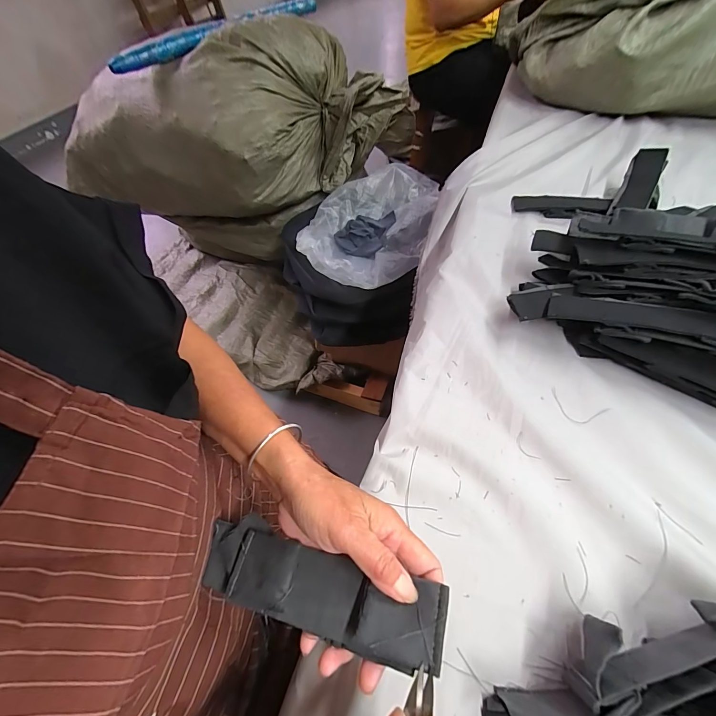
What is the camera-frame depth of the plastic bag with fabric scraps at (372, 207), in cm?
91.2
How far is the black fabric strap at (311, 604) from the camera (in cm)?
24.1
